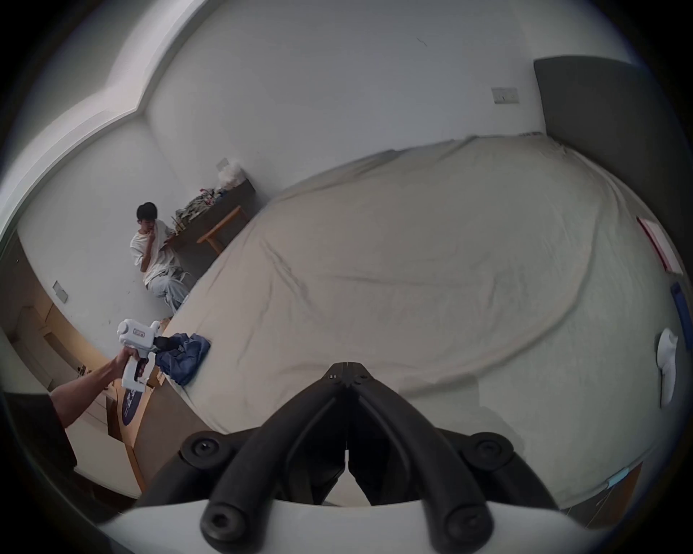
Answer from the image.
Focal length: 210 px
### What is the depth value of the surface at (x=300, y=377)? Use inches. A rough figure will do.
~13 inches.

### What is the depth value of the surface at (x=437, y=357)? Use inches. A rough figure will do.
~10 inches.

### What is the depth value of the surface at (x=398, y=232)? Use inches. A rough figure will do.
~19 inches.

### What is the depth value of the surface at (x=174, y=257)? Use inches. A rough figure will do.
~58 inches.

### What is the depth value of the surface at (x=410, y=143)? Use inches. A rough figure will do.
~41 inches.

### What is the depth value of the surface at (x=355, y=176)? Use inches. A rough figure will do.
~39 inches.

